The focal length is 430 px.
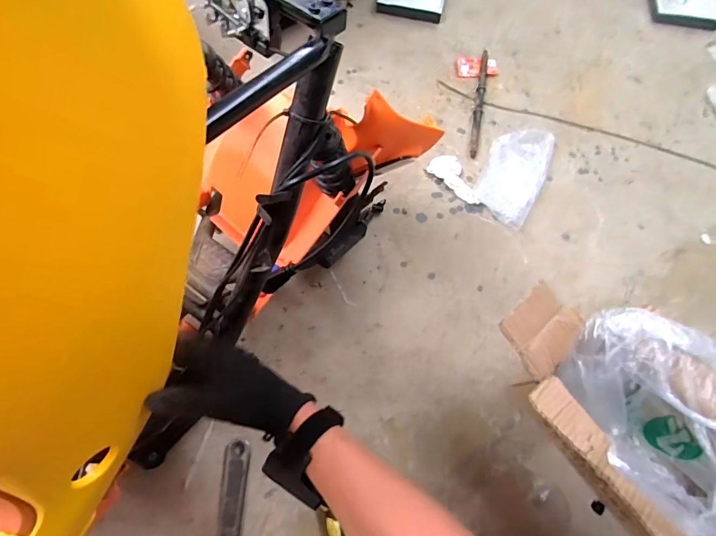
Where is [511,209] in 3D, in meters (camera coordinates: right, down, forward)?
(0.293, -0.112, 0.814)

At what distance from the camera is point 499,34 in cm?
100.2

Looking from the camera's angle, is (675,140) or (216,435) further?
(675,140)

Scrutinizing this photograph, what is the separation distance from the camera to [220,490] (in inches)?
24.12

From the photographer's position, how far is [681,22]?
104.2cm

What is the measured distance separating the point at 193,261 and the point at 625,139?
903 mm

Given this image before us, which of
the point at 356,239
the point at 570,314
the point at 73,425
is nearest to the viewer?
the point at 73,425

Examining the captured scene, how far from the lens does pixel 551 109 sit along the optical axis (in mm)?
939

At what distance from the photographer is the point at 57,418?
1.026ft

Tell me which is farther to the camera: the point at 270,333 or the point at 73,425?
the point at 270,333

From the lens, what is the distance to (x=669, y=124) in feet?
2.982

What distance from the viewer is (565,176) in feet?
2.805

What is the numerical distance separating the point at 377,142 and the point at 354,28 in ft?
2.062

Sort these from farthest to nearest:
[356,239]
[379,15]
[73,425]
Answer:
1. [379,15]
2. [356,239]
3. [73,425]

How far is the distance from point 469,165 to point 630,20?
63.4 centimetres

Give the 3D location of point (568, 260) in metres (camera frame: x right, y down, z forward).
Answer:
(0.391, -0.014, 0.794)

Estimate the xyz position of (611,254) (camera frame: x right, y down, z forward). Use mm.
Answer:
(479, -25, 805)

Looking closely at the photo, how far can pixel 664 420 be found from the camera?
52.8cm

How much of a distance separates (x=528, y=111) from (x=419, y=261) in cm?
46.5

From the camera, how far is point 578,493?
64.6 centimetres

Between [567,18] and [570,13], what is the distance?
1.8cm

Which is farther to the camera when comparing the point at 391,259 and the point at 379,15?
the point at 379,15

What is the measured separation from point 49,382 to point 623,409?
0.615 meters
